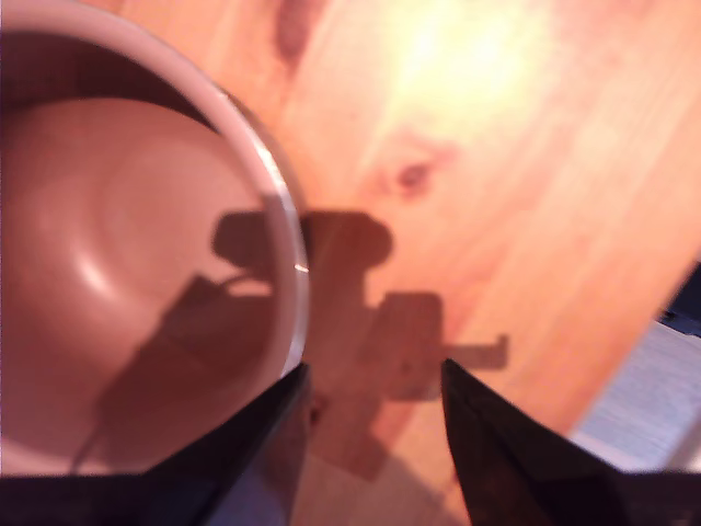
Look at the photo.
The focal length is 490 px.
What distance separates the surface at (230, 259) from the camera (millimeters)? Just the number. 286
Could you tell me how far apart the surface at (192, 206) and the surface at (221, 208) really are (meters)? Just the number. 0.017
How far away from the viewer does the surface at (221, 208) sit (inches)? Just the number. 11.0
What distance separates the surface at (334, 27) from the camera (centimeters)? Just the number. 25.1
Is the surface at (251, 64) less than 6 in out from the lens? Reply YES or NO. NO.
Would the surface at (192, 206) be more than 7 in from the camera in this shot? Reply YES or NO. YES.
